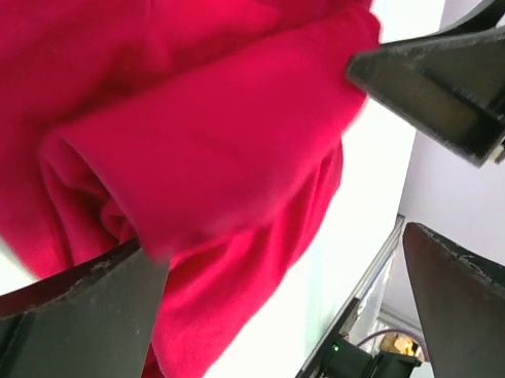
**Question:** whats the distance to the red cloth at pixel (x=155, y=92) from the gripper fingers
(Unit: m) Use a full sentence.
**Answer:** The straight-line distance between the gripper tips and the red cloth at pixel (x=155, y=92) is 0.069 metres.

